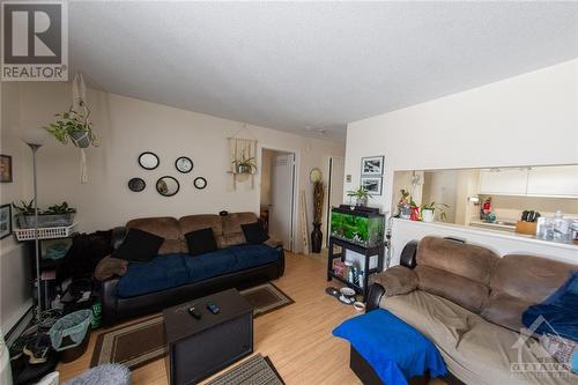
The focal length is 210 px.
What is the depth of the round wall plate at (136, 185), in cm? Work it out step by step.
Opposite edges: (127, 184), (146, 184)
Physical size ≈ 25.0 cm
Size in the image = 146 - 127 = 19 px
Distance from the camera = focal length · physical size / size in the image = 210 · 25.0 / 19 = 276.3 cm
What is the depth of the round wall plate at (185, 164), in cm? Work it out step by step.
Opposite edges: (174, 164), (193, 164)
Physical size ≈ 29.1 cm
Size in the image = 193 - 174 = 19 px
Distance from the camera = focal length · physical size / size in the image = 210 · 29.1 / 19 = 321.6 cm
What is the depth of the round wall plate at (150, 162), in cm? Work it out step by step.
Opposite edges: (137, 160), (160, 160)
Physical size ≈ 31.1 cm
Size in the image = 160 - 137 = 23 px
Distance from the camera = focal length · physical size / size in the image = 210 · 31.1 / 23 = 284.0 cm
